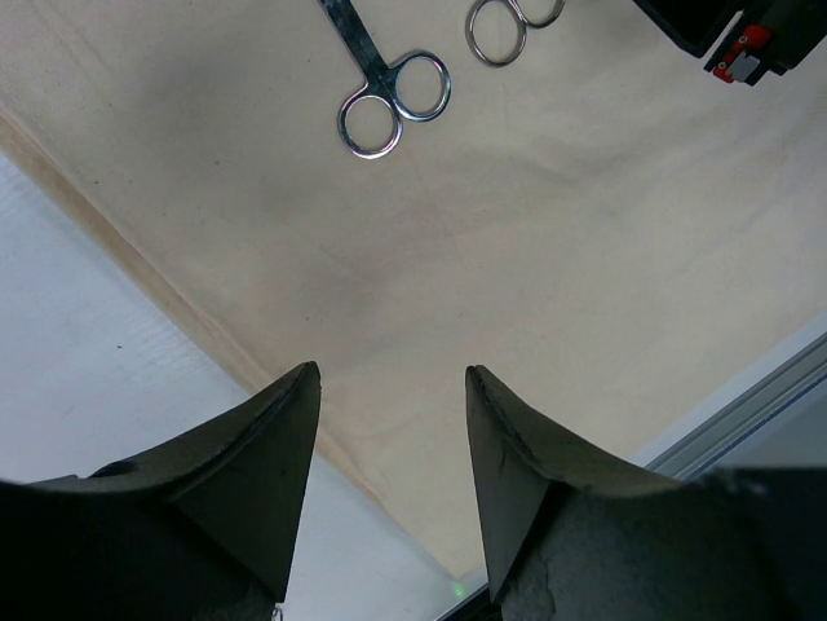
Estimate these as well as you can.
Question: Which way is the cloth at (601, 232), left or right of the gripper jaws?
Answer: Should be right.

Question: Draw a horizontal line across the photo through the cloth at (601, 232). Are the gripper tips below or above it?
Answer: In the photo, the gripper tips are below the cloth at (601, 232).

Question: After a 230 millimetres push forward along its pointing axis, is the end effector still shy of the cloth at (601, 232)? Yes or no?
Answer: No.

